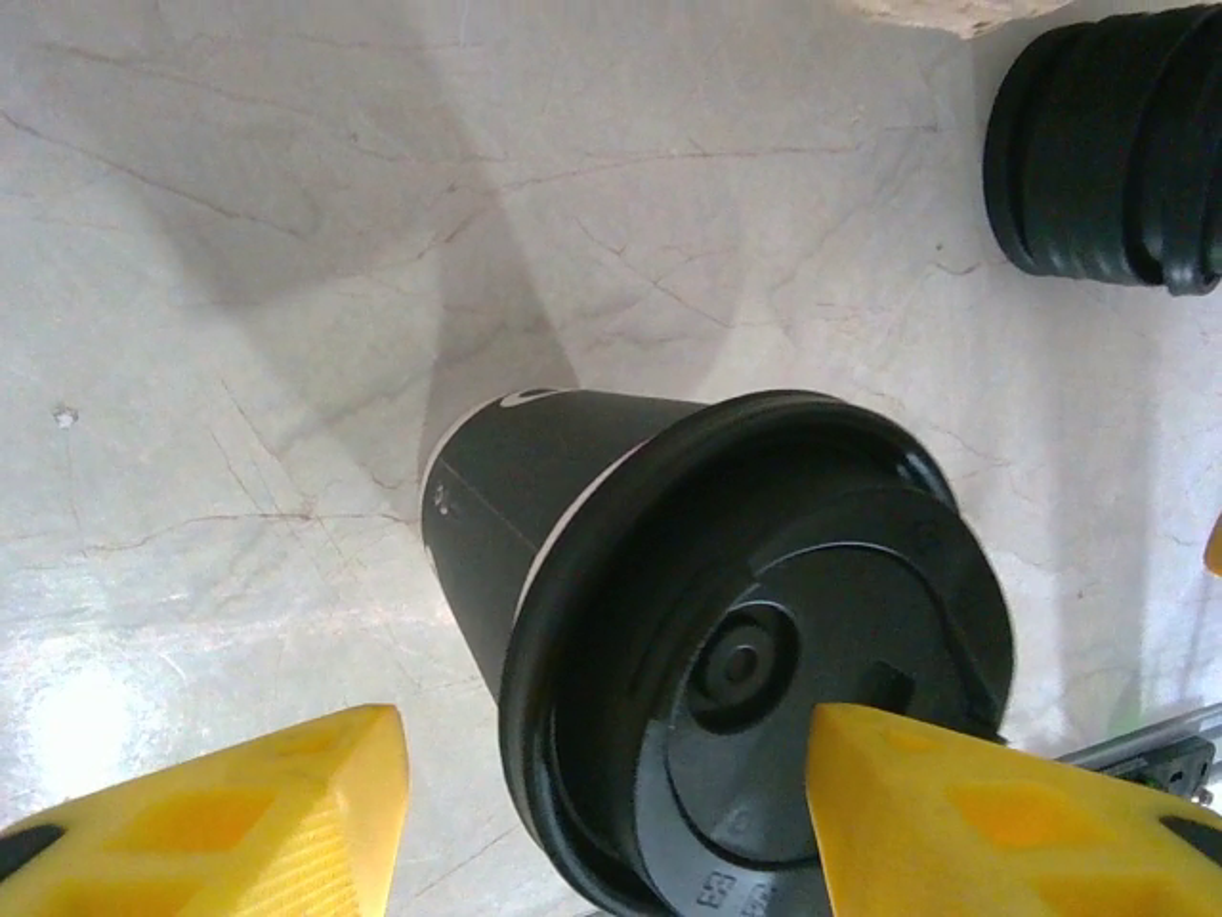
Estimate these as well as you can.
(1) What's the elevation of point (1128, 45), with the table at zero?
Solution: 3.6 centimetres
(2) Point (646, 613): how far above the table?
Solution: 11.7 centimetres
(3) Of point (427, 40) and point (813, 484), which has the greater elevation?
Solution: point (813, 484)
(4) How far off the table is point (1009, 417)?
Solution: 0.0 centimetres
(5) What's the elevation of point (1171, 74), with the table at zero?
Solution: 5.2 centimetres
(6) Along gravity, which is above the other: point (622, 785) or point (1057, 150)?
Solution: point (622, 785)
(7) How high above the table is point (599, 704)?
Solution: 11.6 centimetres
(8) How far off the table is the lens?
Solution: 19.0 centimetres
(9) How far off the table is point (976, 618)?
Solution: 12.3 centimetres
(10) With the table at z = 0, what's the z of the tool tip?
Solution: 11.9 centimetres
